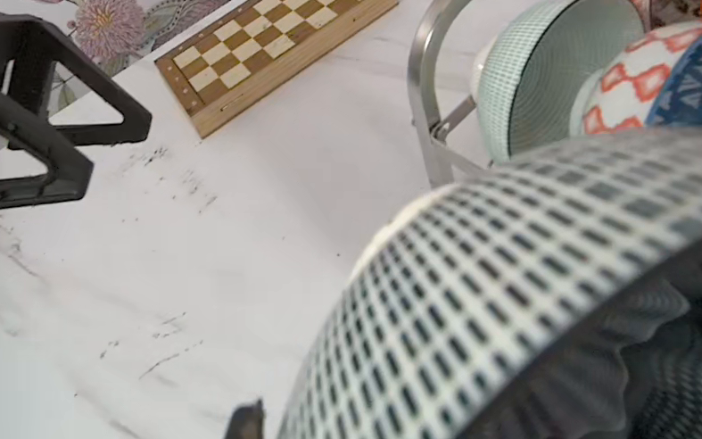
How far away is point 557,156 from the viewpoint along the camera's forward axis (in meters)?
0.081

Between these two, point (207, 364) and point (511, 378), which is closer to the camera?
point (511, 378)

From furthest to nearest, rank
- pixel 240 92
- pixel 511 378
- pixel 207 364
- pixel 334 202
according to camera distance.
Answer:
pixel 240 92 → pixel 334 202 → pixel 207 364 → pixel 511 378

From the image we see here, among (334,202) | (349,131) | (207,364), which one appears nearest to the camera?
(207,364)

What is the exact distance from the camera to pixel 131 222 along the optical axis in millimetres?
521

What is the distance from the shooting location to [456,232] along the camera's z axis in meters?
0.075

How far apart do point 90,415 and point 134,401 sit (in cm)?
3.3

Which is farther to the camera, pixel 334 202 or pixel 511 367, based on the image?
pixel 334 202

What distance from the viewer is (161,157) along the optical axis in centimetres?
56.2

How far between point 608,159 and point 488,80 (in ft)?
0.862

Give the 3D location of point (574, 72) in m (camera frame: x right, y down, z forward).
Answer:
(0.118, -0.075, 0.328)

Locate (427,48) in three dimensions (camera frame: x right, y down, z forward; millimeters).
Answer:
(43, -92, 339)

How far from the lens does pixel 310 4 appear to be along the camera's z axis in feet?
1.942

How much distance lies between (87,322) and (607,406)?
42.2 cm

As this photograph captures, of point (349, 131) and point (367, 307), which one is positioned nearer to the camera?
point (367, 307)

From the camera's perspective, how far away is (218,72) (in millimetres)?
568

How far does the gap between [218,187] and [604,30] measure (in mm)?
322

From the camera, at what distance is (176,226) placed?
0.505 metres

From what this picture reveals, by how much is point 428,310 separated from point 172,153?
0.528 meters

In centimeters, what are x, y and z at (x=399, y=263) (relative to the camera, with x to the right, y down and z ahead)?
(0.6, 0.5, 7.9)

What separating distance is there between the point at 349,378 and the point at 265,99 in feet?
1.699

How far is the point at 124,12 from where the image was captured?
70.3 cm

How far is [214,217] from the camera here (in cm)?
49.8
